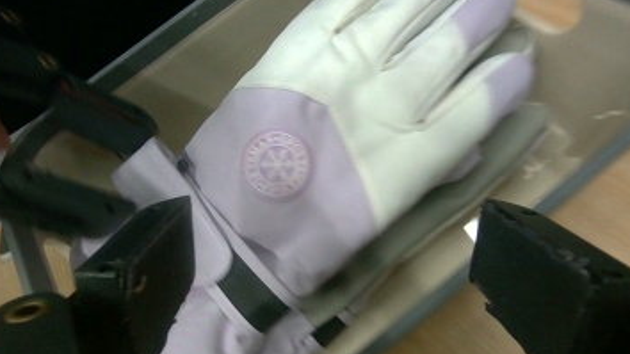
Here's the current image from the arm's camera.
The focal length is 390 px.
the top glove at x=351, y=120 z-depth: 6.3 in.
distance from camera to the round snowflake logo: 6.3 in.
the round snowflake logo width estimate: 1.1 in.
